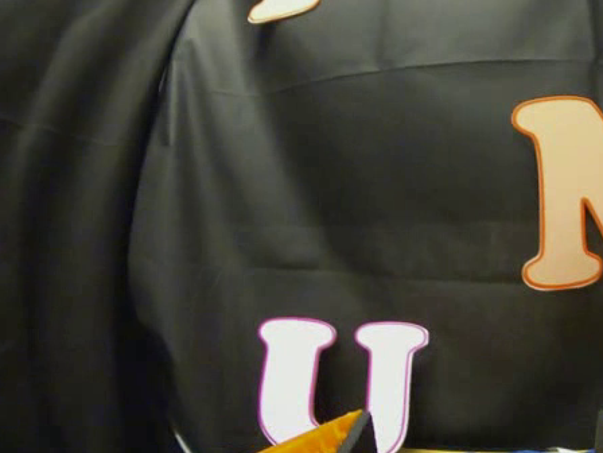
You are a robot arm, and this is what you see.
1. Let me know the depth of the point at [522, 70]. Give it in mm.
Somewhere near 538 millimetres.
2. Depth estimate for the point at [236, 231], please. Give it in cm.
That's 78.7 centimetres.
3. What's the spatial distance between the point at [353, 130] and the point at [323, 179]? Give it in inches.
Somewhere around 4.0 inches.
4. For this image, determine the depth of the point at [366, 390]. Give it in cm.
Around 66.3 centimetres.
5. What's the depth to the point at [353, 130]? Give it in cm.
It's about 67.2 centimetres away.
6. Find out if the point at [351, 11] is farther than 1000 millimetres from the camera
no
